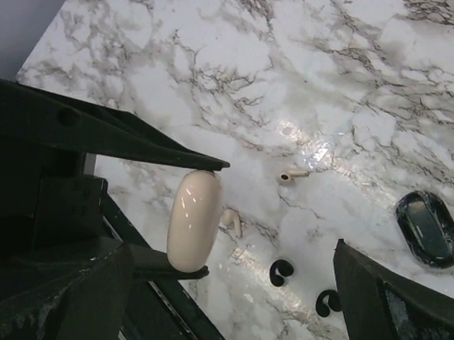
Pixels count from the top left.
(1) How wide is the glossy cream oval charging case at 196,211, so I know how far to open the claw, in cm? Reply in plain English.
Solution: The estimated width of the glossy cream oval charging case at 196,211 is 2.4 cm.
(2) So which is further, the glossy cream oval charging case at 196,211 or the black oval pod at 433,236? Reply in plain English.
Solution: Between the glossy cream oval charging case at 196,211 and the black oval pod at 433,236, the greater distance from the camera belongs to the black oval pod.
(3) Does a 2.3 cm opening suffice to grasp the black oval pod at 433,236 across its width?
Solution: no
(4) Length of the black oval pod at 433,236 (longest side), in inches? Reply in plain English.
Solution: The object referred to as the black oval pod at 433,236 is roughly 2.6 in long.
